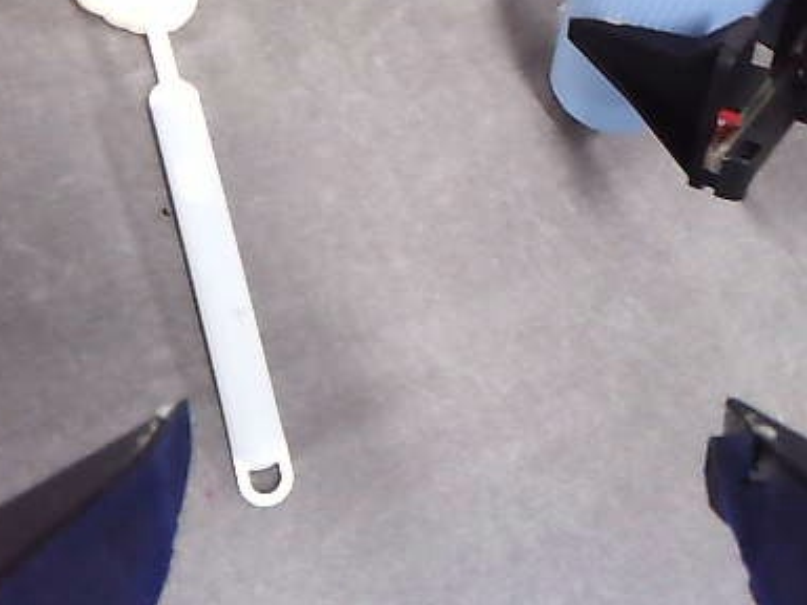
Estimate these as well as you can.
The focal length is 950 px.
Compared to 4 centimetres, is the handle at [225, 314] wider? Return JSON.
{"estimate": false}
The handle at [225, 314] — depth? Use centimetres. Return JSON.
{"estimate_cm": 34.5}
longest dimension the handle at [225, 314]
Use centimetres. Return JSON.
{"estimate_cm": 16.7}
